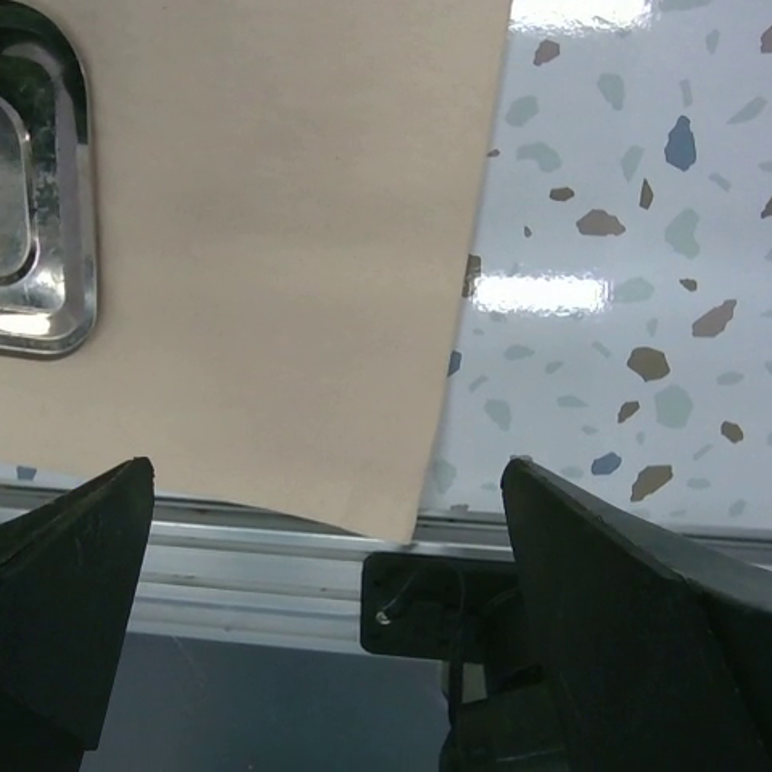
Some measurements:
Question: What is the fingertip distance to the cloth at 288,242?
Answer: About 178 mm

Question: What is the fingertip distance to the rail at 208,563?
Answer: About 263 mm

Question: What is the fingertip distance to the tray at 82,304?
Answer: About 222 mm

